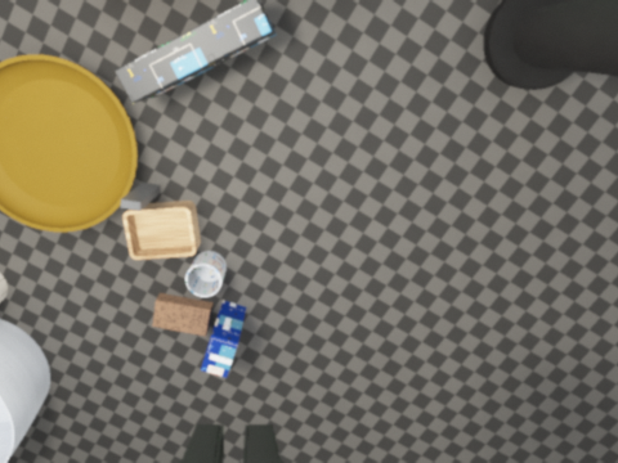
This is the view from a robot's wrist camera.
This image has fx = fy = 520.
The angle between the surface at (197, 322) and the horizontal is 0 degrees.
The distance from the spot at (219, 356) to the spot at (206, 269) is 9.8 centimeters.
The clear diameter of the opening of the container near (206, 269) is 3.3 centimeters.
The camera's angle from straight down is 18 degrees.
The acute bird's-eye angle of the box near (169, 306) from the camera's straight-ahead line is 77 degrees.
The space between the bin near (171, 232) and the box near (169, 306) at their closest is 4.9 centimeters.
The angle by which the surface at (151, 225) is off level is 0 degrees.
